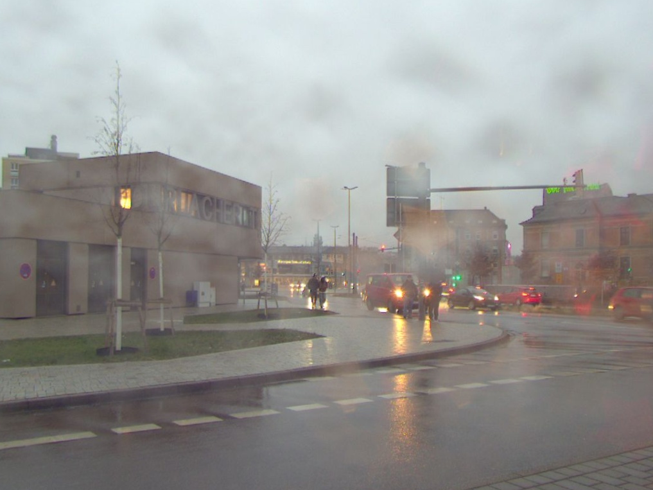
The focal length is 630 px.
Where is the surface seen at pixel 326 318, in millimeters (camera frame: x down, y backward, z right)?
(2519, -22749, -37)

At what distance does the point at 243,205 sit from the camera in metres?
41.4

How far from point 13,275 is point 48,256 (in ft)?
4.59

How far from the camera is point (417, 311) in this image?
86.3 feet

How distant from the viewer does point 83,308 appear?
83.8 ft

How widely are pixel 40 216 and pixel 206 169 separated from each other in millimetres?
13798

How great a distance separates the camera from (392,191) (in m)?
26.7

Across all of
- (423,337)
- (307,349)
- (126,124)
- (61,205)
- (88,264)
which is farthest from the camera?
(88,264)

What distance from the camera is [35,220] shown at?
74.4 ft

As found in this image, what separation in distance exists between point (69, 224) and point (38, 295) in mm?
3036

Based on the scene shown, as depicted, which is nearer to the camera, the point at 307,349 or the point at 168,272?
the point at 307,349

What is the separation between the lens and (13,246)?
21714mm

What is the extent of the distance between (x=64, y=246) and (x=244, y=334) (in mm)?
11676

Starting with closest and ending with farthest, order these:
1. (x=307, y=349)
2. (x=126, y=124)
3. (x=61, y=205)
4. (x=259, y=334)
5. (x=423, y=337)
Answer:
1. (x=307, y=349)
2. (x=126, y=124)
3. (x=423, y=337)
4. (x=259, y=334)
5. (x=61, y=205)

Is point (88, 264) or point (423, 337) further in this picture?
point (88, 264)

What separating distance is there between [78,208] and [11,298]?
16.2ft

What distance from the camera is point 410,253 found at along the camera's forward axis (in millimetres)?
26664

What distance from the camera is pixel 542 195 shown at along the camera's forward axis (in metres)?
62.0

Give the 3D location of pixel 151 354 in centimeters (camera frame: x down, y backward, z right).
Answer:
(200, -1163, -332)

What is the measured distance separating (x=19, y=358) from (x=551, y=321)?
186ft

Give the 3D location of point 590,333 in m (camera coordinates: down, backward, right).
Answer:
(7.71, -60.26, 23.60)

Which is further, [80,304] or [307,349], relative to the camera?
[80,304]

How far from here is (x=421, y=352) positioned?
12.7m
